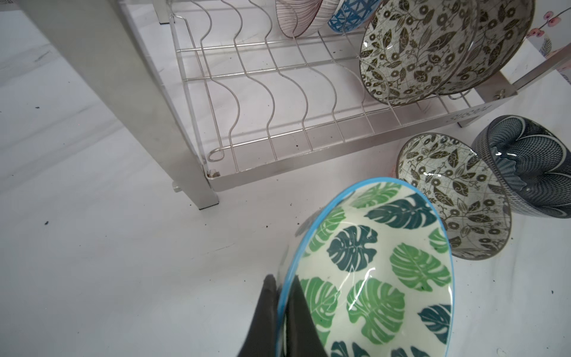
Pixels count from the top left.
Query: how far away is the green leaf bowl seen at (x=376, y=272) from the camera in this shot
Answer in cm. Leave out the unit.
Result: 14.7
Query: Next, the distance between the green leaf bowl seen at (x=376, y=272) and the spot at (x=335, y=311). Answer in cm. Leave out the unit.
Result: 4.0
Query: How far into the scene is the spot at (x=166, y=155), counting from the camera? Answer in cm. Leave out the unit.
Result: 11.1
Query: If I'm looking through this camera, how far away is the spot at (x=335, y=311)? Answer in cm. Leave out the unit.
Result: 14.1
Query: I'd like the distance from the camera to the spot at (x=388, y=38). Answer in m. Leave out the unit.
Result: 0.257
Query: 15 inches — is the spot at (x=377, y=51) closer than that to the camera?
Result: Yes
